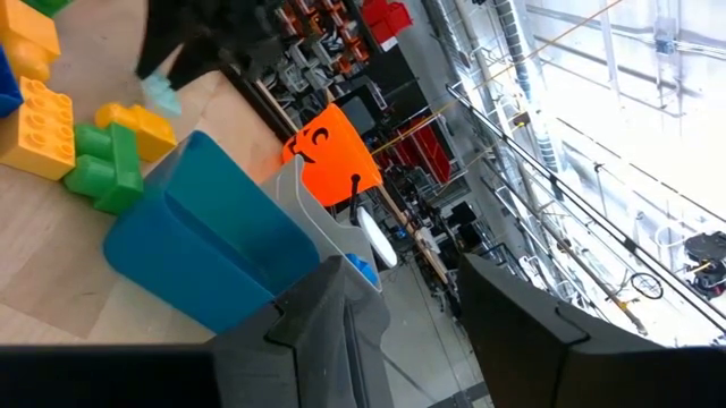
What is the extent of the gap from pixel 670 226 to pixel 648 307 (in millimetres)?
874

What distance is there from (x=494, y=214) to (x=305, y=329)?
4445mm

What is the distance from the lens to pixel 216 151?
1.050 ft

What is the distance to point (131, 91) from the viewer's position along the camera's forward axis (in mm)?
365

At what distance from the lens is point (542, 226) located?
13.673ft

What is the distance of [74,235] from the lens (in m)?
0.23

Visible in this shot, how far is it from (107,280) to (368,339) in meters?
0.32

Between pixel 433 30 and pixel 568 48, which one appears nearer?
pixel 568 48

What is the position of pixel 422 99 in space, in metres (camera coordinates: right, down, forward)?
(0.600, -1.101, 3.790)

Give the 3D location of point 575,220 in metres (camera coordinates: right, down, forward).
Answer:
(2.353, 0.163, 4.070)

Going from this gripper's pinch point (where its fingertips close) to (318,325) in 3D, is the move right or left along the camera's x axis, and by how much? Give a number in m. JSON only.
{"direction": "left", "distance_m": 0.019}

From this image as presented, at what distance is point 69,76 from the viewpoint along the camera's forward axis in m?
0.30

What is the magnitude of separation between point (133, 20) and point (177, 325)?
0.39m

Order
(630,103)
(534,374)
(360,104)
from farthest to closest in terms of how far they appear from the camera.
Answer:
(630,103)
(360,104)
(534,374)

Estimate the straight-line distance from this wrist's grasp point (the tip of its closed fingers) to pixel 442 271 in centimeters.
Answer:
278.2

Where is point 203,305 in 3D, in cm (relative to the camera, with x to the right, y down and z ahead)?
(-11.8, 7.3, 26.9)

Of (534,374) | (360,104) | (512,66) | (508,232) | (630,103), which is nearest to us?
(534,374)

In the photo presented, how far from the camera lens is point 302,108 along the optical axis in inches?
87.72

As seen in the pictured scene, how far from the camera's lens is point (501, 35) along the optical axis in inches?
149.56

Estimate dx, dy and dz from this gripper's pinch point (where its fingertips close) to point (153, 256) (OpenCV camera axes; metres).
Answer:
(-0.150, 0.015, 0.132)

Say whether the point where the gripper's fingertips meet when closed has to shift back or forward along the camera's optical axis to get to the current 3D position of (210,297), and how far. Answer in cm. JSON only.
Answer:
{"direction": "forward", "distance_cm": 15.7}

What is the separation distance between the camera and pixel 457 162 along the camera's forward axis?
4152mm

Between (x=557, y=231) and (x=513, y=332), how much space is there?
180.57 inches

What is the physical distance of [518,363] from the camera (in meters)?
0.07

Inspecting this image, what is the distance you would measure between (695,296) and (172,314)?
3.95 meters

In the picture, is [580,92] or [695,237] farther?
[580,92]
